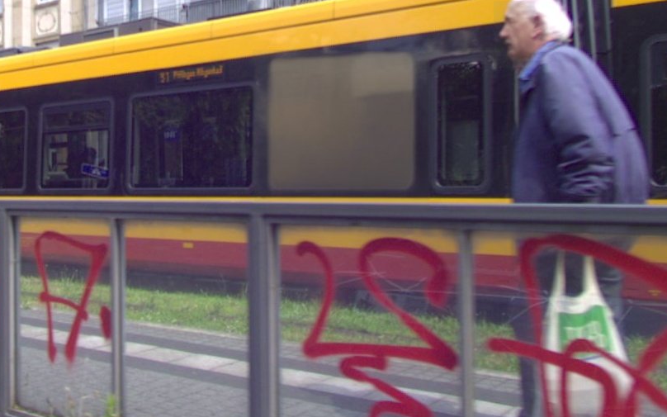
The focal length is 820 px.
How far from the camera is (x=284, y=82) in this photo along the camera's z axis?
9.26 meters

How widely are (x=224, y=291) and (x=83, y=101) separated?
3297 millimetres

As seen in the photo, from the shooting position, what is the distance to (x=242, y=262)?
9805mm

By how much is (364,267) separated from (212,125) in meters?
3.95

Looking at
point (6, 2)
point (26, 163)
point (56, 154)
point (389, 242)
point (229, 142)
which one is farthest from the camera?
point (6, 2)

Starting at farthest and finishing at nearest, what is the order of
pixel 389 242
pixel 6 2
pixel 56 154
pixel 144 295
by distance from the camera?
pixel 6 2
pixel 56 154
pixel 144 295
pixel 389 242

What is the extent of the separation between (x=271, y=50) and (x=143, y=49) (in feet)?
6.60

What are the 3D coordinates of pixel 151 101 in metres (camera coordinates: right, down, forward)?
(-2.26, -1.29, 10.09)

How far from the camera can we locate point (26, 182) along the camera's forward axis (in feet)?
45.2

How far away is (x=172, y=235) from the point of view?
394 inches

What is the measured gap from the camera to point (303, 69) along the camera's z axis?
908cm

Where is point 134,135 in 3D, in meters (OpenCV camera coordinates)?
(-2.53, -0.90, 10.31)

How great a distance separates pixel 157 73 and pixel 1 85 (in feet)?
10.3

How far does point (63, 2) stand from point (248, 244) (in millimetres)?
26932

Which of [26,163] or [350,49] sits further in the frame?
[26,163]

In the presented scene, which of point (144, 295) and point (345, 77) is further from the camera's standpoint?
point (144, 295)

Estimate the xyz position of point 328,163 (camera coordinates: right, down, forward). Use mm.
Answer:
(-70, -471, 9088)

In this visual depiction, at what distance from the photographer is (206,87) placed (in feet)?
31.7

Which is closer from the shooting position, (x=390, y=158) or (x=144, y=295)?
(x=144, y=295)

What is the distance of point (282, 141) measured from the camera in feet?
30.1

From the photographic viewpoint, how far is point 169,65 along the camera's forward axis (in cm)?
1002

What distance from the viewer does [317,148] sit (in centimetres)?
903

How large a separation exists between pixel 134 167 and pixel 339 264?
124 inches
